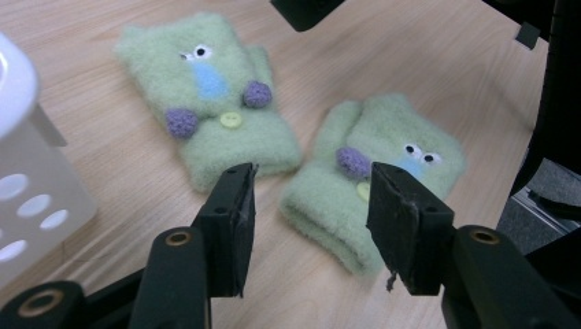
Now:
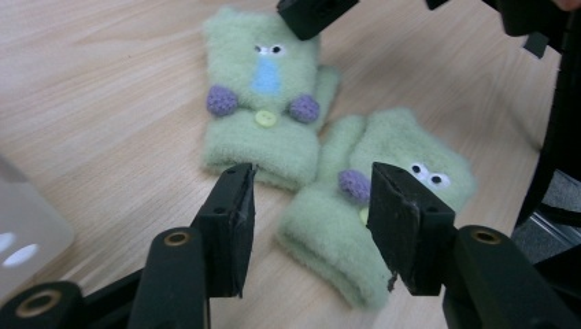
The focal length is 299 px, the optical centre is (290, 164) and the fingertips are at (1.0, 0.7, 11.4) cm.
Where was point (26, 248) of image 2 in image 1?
[59, 213]
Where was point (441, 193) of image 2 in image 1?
[433, 170]
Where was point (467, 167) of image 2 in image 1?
[459, 147]
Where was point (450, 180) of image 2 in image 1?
[441, 158]
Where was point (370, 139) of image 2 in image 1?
[366, 121]
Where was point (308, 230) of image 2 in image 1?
[309, 202]
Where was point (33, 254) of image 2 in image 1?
[64, 220]
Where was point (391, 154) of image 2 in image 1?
[385, 135]
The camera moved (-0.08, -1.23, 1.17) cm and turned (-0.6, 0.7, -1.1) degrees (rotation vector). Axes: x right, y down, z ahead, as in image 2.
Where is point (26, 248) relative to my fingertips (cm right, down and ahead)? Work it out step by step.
Match in image 1: (59, 213)
Lens distortion: small
With the camera's turn undone = (59, 213) rotated by (0.6, -0.7, 1.1) degrees = (53, 206)
Disparity in y = 206 - 248 = -42 px
Pixels from centre = 206 - 164 = 42 px
Depth = (focal length · move down - pixels from centre · move ahead) / disparity = (299 · (-1.23) - 42 · 1.17) / (-42) = (-367.77 - 49.14) / (-42) = -416.91 / (-42) = 9.9 cm
Right of the camera = (x - centre x) · depth / focal length = (26 - 290) · 9.9 / 299 = -8.7 cm
Down from the camera = (y - centre y) · depth / focal length = (248 - 164) · 9.9 / 299 = 2.8 cm
From the fingertips = (right, down, depth) - fingertips = (-8.7, 2.8, 9.9) - (1.0, 0.7, 11.4) = (-9.7, 2.1, -1.5) cm
Between the fingers? no
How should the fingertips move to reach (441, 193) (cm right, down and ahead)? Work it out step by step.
Match in image 1: (433, 170)
Lens distortion: small
With the camera's turn undone = (433, 170) rotated by (0.6, -0.7, 1.1) degrees = (428, 170)
Disparity in y = 170 - 193 = -23 px
Pixels from centre = 170 - 164 = 6 px
Depth = (focal length · move down - pixels from centre · move ahead) / disparity = (299 · (-1.23) - 6 · 1.17) / (-23) = (-367.77 - 7.02) / (-23) = -374.79 / (-23) = 16.3 cm
Right of the camera = (x - centre x) · depth / focal length = (441 - 290) · 16.3 / 299 = 8.2 cm
Down from the camera = (y - centre y) · depth / focal length = (193 - 164) · 16.3 / 299 = 1.6 cm
From the fingertips = (right, down, depth) - fingertips = (8.2, 1.6, 16.3) - (1.0, 0.7, 11.4) = (7.2, 0.9, 4.9) cm
Between the fingers? no
